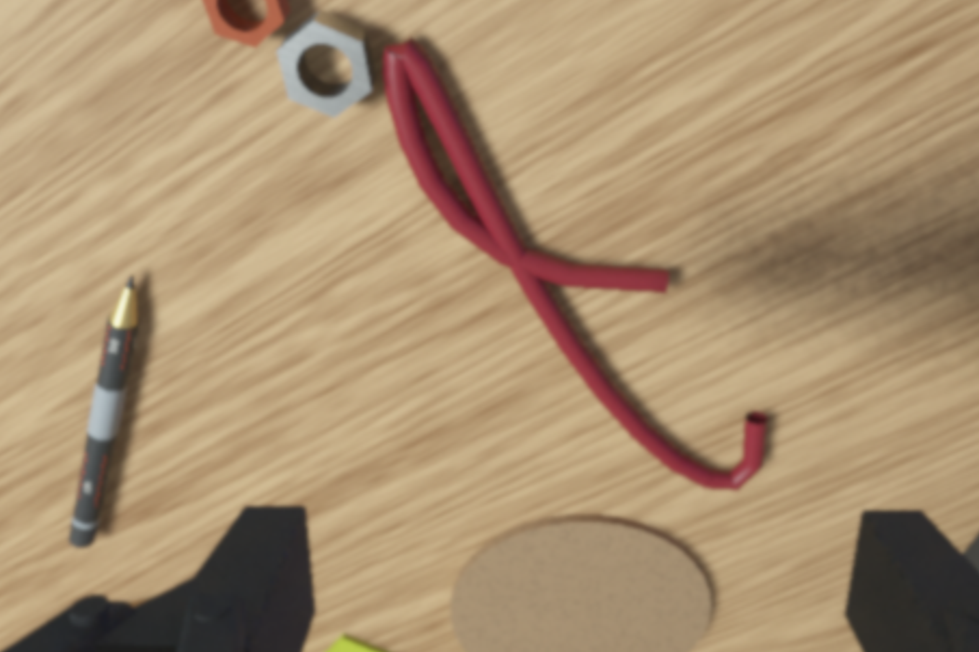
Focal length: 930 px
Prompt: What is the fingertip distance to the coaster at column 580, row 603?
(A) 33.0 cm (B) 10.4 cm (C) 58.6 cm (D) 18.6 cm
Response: D

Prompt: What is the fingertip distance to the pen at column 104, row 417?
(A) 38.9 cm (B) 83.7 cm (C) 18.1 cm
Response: C

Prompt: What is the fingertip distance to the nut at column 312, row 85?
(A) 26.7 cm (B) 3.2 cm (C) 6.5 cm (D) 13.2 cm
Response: D

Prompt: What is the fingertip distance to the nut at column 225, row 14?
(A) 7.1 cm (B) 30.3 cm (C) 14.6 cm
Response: C

